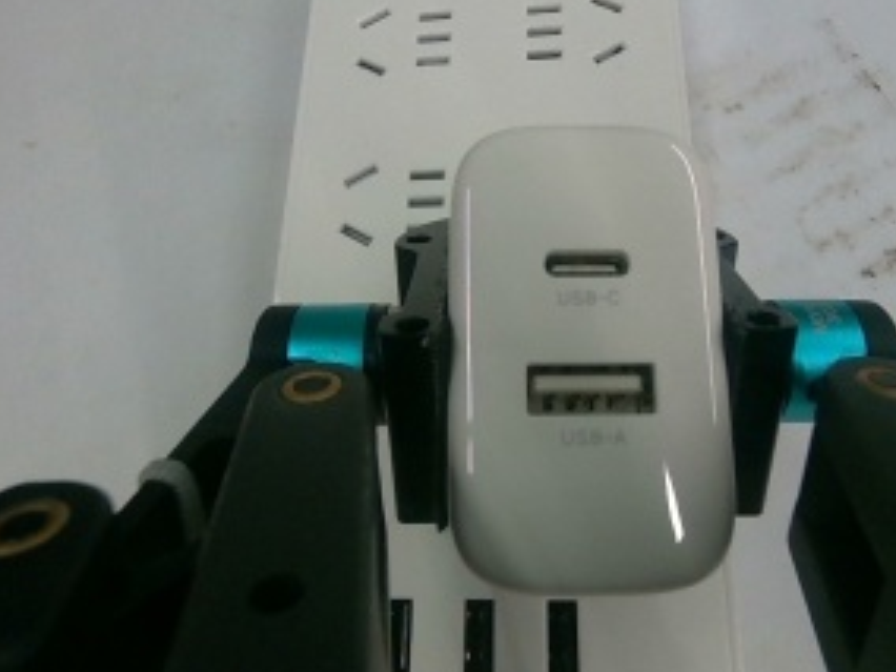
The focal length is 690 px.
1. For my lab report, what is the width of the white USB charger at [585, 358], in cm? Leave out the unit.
3.4
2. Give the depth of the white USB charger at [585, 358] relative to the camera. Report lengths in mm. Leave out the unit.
87
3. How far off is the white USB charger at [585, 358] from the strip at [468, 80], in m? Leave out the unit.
0.089
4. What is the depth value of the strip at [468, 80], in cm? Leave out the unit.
15.3
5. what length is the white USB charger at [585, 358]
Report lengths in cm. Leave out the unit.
6.2
